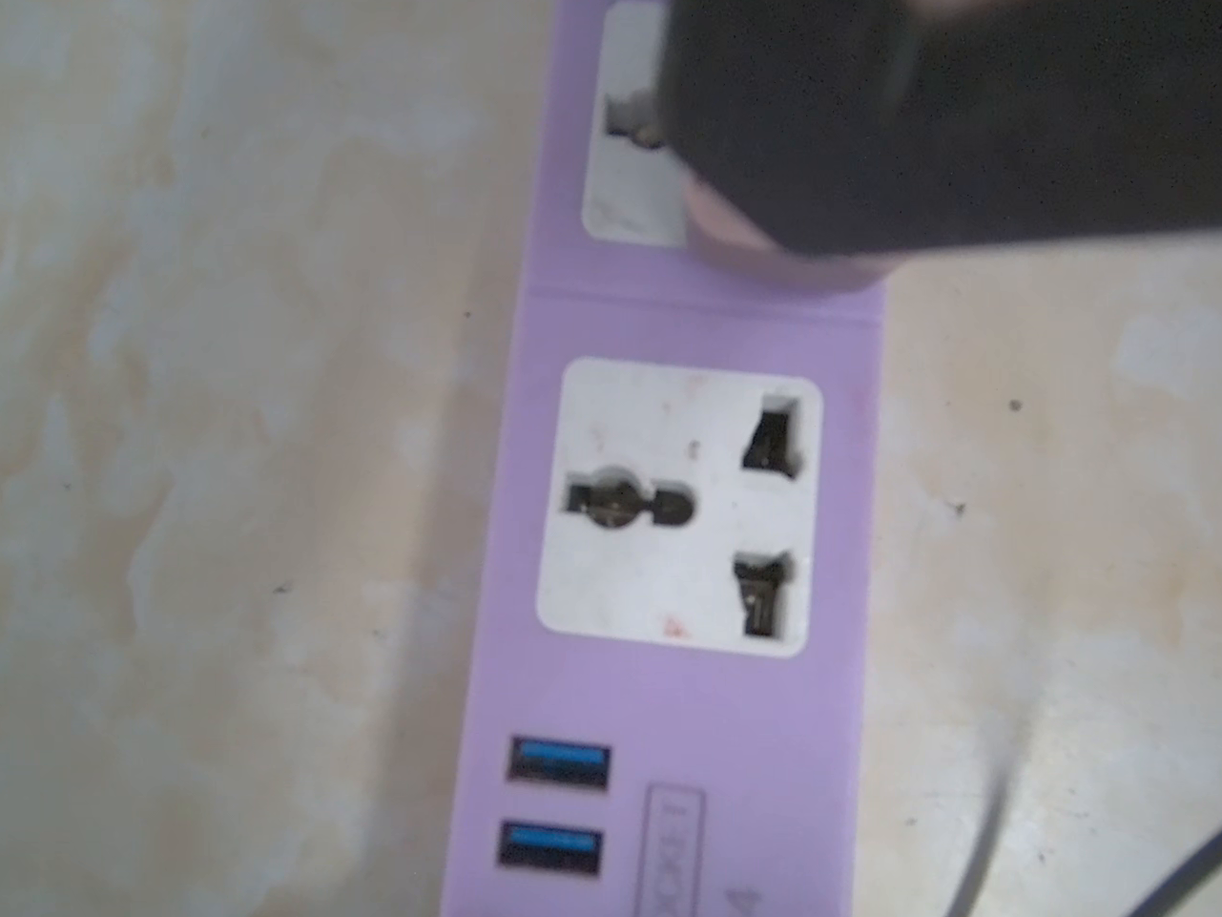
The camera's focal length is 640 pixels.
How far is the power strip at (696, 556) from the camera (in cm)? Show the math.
Actual size ≈ 4.4 cm
Edge pixels: (487, 539), (869, 570)
Size in pixels = √((869 − 487)² + (570 − 539)²) = 383 px
Depth = focal length × actual size / size in pixels = 640 × 4.4 / 383 = 7.4 cm
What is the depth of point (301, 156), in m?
0.111
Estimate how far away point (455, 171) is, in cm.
11.0
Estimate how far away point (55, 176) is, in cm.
11.1
